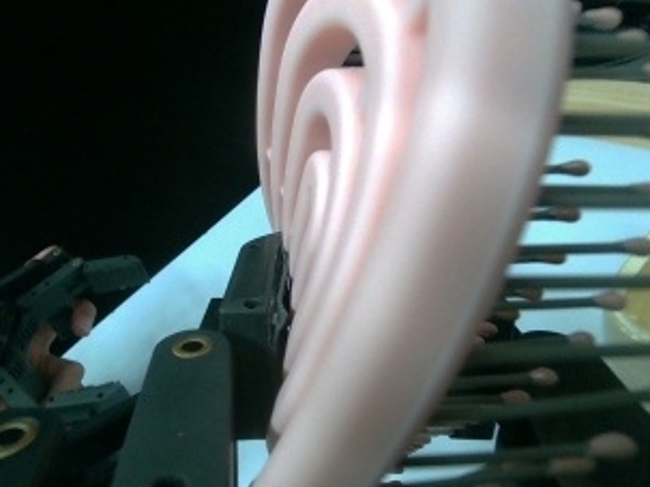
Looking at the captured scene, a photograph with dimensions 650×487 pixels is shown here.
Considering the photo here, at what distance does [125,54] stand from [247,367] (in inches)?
34.05

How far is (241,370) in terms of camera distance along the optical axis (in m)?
0.075

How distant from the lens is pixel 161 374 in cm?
6.5

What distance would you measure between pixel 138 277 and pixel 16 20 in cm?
63.7

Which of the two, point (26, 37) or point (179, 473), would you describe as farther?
point (26, 37)

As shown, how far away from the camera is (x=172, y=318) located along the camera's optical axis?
1.394 feet

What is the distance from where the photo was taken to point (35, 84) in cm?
73.7

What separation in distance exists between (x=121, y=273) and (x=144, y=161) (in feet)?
2.033

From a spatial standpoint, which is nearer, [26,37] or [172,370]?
[172,370]

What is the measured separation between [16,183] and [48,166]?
6.0 cm

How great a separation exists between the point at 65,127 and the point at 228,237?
498mm

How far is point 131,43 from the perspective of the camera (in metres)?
0.793

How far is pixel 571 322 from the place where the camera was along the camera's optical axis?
276 millimetres

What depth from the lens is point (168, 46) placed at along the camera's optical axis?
2.709 ft

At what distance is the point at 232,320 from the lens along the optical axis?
77mm

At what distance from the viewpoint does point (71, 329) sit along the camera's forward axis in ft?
1.026

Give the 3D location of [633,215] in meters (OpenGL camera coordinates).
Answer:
(0.196, 0.018, -0.305)

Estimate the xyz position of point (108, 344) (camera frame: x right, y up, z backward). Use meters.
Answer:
(-0.210, -0.098, -0.440)

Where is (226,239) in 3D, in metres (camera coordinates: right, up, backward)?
(-0.102, 0.004, -0.477)
